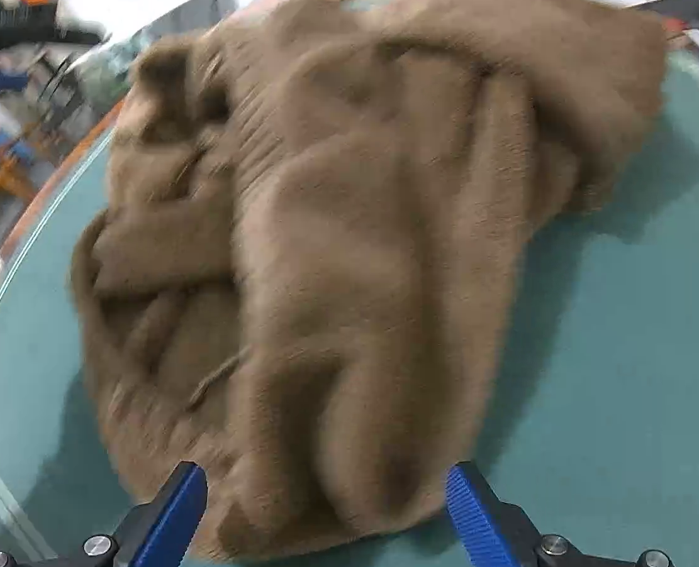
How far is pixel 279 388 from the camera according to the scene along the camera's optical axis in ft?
0.380

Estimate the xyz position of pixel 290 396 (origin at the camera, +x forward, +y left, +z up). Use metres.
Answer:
(0.116, 0.018, -0.035)

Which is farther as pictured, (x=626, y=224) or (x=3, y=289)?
(x=3, y=289)

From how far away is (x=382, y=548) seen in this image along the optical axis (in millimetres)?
118

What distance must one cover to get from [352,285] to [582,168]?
142 millimetres

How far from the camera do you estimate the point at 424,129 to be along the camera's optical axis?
151 millimetres

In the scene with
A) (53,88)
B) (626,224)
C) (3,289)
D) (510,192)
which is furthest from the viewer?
(53,88)

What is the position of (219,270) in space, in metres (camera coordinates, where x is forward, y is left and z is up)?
(0.186, 0.064, 0.008)

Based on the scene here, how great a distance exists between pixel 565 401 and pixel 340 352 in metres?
0.094

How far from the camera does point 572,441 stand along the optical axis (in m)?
0.124

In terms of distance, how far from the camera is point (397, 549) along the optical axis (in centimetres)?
11.7

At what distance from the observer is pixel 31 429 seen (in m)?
0.185

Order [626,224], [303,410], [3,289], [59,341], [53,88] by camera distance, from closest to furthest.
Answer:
[303,410]
[626,224]
[59,341]
[3,289]
[53,88]

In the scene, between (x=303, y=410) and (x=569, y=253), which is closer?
(x=303, y=410)

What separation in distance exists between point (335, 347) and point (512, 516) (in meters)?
0.072

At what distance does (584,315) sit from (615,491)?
7.7 centimetres

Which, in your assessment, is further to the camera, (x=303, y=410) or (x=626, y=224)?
(x=626, y=224)

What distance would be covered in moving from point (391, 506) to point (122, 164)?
0.834ft

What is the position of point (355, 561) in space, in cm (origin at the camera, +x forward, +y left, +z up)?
(11.7, -0.3, -10.2)

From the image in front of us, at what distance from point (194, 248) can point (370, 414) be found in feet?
0.419

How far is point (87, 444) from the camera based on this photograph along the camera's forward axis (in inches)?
6.66

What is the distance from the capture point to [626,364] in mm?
134

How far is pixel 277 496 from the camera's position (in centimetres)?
10.9
